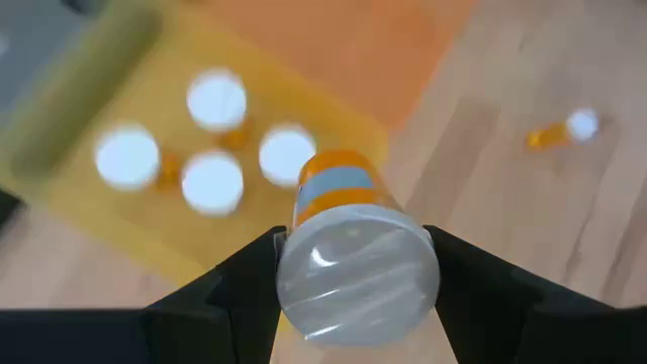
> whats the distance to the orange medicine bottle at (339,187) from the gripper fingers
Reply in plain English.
Measured at the fingertips, my distance to the orange medicine bottle at (339,187) is 2.1 centimetres.
